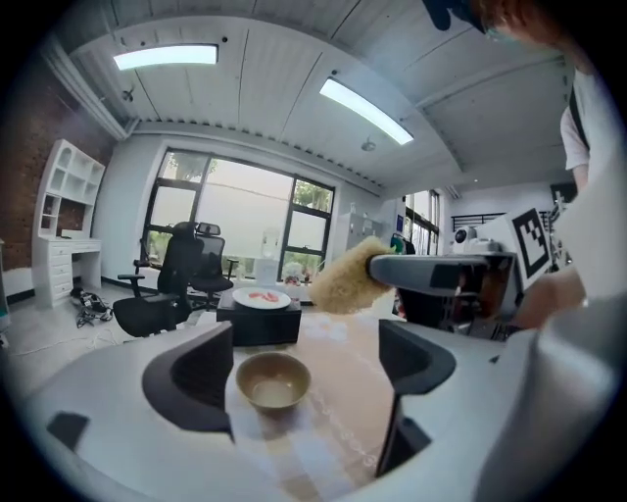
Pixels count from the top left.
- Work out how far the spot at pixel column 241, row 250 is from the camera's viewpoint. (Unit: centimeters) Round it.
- 252 cm
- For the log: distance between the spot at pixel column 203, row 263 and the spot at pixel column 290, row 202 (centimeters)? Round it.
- 186 cm
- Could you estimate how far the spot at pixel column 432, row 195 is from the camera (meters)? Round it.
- 5.19 m
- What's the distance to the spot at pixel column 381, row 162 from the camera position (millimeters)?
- 2388 mm
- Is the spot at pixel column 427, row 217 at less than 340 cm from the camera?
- No
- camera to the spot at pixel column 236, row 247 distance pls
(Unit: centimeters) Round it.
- 248 cm
